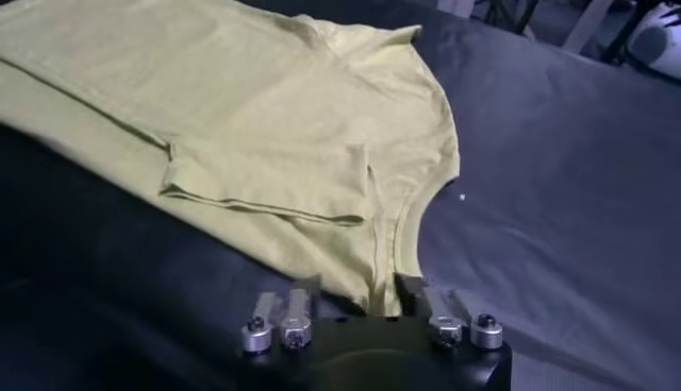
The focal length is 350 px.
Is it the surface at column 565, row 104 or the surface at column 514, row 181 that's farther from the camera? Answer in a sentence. When the surface at column 565, row 104 and the surface at column 514, row 181 are compared by camera distance, the farther is the surface at column 565, row 104.
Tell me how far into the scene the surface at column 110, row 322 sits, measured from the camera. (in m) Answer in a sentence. The camera depth at the surface at column 110, row 322 is 0.248 m.
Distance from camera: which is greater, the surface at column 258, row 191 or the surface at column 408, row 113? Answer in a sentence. Of the surface at column 258, row 191 and the surface at column 408, row 113, the one with the larger depth is the surface at column 408, row 113.
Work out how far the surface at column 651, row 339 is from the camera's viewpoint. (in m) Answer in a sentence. The surface at column 651, row 339 sits 0.276 m from the camera.
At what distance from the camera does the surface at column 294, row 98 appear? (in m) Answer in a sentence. From where the picture was taken, the surface at column 294, row 98 is about 0.402 m away.
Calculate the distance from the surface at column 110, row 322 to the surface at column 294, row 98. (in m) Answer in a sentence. Taking depth into account, the surface at column 110, row 322 and the surface at column 294, row 98 are 0.280 m apart.
